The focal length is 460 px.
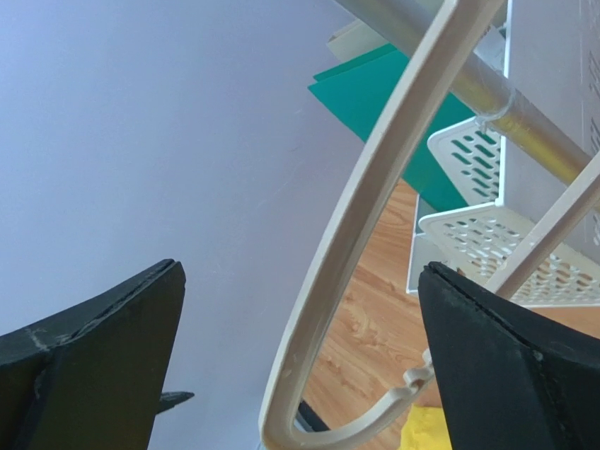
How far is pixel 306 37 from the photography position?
773 millimetres

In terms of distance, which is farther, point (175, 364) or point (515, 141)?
point (175, 364)

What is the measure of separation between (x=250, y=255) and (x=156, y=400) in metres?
0.69

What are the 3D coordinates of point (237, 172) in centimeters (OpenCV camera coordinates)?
(-10.6, -8.8, 77.3)

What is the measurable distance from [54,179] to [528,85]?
60.9 centimetres

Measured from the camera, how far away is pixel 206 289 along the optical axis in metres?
0.79

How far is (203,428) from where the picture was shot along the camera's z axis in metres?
0.85

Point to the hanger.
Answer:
(365,188)

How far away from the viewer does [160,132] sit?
70.1cm

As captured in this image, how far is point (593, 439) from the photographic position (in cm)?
6.1

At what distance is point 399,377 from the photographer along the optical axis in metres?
0.69

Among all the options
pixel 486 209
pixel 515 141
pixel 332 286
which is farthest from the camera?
pixel 486 209

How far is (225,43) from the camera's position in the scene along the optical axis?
71.5 cm

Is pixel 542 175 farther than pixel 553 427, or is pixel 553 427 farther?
pixel 542 175

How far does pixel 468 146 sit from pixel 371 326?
1.439 feet

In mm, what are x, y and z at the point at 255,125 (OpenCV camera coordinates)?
(-76, -168, 768)

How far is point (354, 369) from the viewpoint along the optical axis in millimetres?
767

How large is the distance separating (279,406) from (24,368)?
0.14 meters
